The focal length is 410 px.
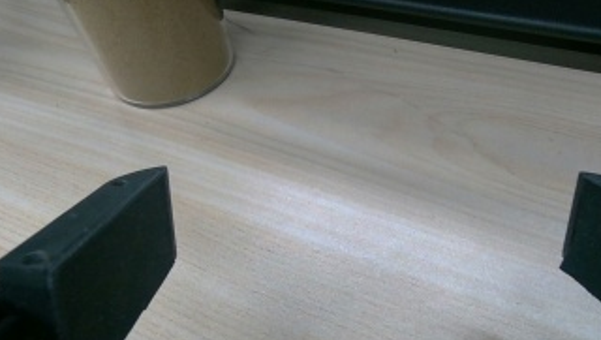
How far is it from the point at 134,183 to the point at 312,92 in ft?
0.56

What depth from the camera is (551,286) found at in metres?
0.15

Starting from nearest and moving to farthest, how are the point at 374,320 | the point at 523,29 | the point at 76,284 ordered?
the point at 76,284 < the point at 374,320 < the point at 523,29

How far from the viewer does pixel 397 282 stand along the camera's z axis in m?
0.17

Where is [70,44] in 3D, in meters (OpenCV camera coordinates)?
(-0.170, -0.094, 0.310)

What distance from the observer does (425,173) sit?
0.645 ft

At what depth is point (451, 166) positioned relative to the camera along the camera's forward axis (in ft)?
0.65

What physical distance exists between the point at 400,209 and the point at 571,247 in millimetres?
97

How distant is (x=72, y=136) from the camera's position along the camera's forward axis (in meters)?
0.25

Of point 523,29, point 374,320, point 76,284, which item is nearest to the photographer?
point 76,284

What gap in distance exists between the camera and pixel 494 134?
206 mm

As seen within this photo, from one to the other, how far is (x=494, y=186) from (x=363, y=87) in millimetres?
96

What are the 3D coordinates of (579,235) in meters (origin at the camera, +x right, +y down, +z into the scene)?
(0.063, 0.015, 0.088)

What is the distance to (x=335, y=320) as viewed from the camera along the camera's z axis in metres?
0.16

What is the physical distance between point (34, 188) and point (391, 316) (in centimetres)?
19.2

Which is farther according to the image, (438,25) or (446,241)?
(438,25)

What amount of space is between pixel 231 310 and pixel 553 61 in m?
0.22

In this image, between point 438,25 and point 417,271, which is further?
point 438,25

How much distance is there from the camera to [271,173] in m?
0.21

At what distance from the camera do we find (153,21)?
0.696ft

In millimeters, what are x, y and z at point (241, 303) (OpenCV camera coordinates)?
(-23, 54, 169)

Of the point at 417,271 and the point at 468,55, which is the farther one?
the point at 468,55

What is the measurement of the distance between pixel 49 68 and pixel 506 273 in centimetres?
30.9
